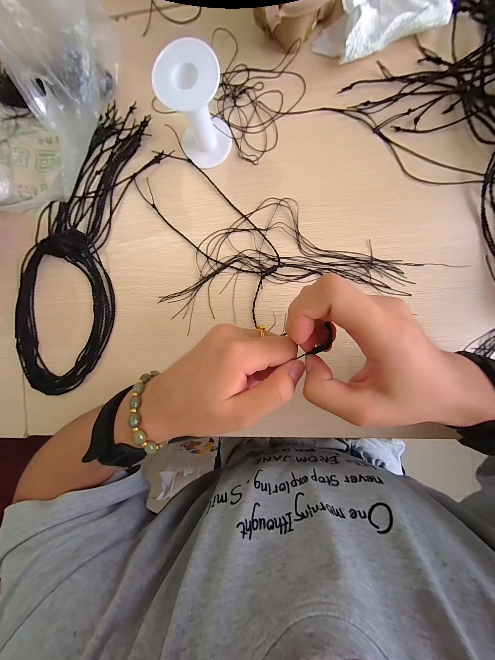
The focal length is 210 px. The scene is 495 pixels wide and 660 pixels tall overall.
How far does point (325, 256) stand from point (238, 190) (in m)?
0.124

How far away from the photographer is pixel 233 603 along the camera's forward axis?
0.150m

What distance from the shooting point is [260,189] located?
24.1 centimetres

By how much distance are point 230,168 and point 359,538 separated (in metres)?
0.378

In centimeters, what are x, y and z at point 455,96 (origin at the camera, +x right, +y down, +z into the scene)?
(21.3, -23.8, 21.7)

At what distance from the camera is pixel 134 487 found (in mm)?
248

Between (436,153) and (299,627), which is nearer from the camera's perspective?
(299,627)

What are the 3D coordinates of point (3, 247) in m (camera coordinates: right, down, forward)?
(-0.327, -0.111, 0.285)

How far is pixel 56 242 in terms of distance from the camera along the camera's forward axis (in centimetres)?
25.6

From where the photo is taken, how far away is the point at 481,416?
5.25 inches

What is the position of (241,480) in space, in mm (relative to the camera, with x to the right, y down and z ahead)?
(-7, 168, 238)

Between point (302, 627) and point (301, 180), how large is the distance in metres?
0.356

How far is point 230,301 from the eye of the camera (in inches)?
9.71

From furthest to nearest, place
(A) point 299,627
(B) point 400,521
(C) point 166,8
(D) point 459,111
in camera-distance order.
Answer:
(C) point 166,8 → (D) point 459,111 → (B) point 400,521 → (A) point 299,627

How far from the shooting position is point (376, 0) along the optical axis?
0.704ft

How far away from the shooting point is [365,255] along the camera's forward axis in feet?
0.755

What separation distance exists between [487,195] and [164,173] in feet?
1.142

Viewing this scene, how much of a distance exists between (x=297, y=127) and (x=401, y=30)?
0.126 meters

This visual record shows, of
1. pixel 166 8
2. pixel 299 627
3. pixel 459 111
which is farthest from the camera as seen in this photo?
pixel 166 8

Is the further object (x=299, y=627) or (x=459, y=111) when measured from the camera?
(x=459, y=111)

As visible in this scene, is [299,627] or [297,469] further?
[297,469]

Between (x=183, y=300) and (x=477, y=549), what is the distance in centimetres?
34.2

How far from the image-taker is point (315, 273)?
0.236 meters
